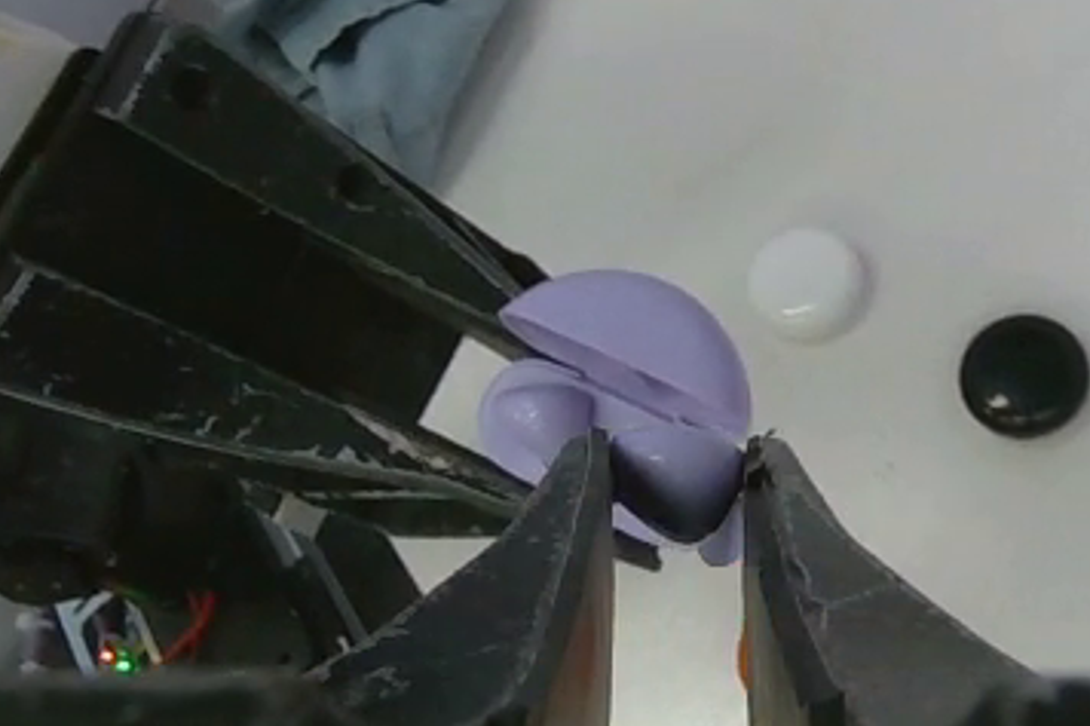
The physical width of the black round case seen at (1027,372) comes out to 5 centimeters.
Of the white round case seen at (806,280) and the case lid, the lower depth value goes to the case lid.
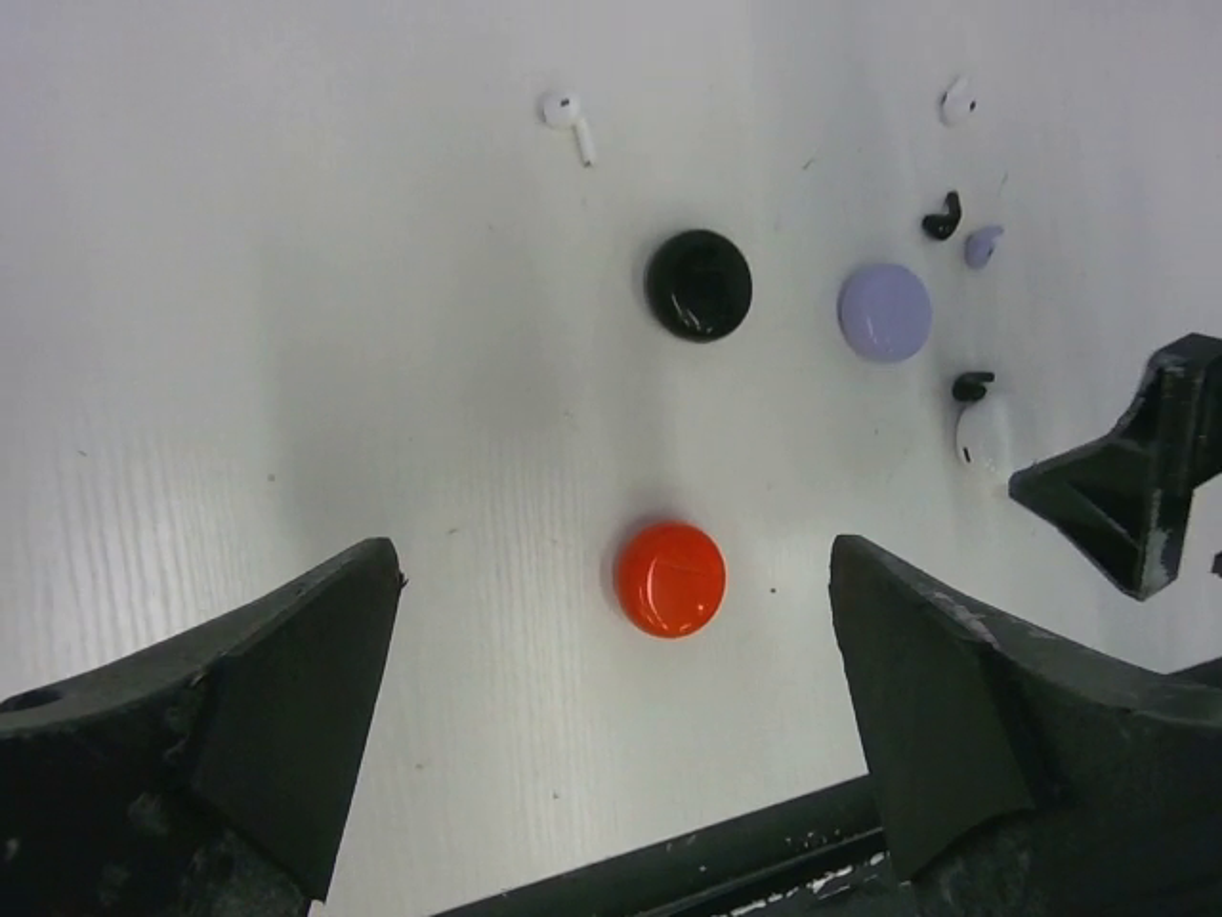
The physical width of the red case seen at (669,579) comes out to 5 centimeters.
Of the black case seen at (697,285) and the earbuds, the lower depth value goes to the black case.
